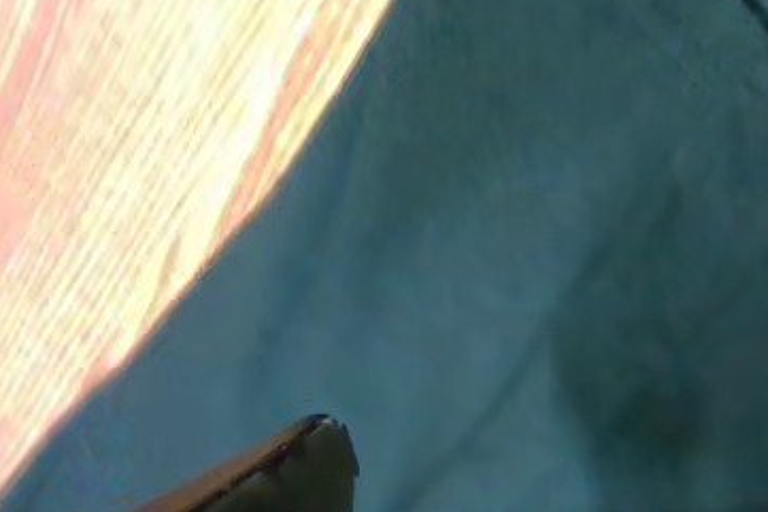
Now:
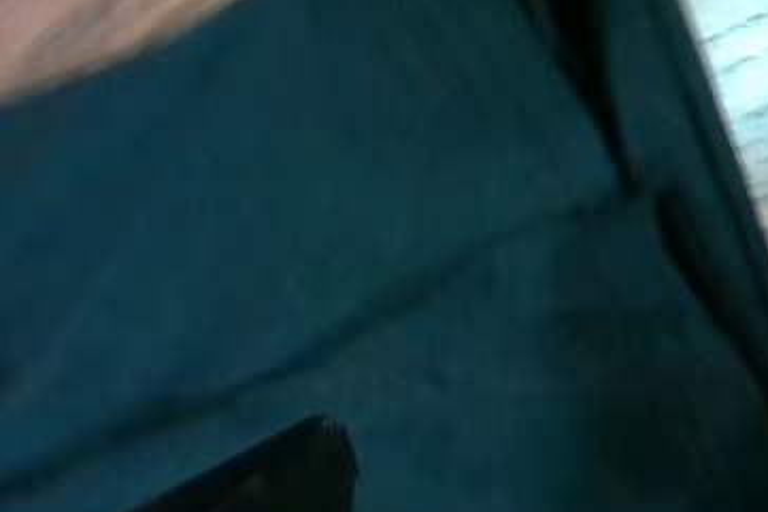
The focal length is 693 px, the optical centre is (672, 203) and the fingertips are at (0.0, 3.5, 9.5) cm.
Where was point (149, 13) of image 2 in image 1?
[302, 129]
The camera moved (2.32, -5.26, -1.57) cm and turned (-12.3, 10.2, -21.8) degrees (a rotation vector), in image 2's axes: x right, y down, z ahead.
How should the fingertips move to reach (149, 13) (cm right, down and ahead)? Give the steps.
Same point in image 1: (302, 129)
Lens distortion: small
With the camera's turn undone = (302, 129) rotated by (12.3, -10.2, 21.8) degrees = (190, -233)
Disparity in y = -233 - 13 = -246 px
Pixels from centre = -233 - 203 = -436 px
Depth = (focal length * move down - pixels from centre * move ahead) / disparity = (693 * (-5.26) - (-436) * (-1.57)) / (-246) = (-3645.18 - 684.52) / (-246) = -4329.7 / (-246) = 17.6 cm
Right of the camera ≈ -13.5 cm
Down from the camera ≈ -4.9 cm
Offset = (right, down, depth) - fingertips = (-13.5, -4.9, 17.6) - (0.0, 3.5, 9.5) = (-13.5, -8.4, 8.1) cm
Is that point where the fingertips would close? no
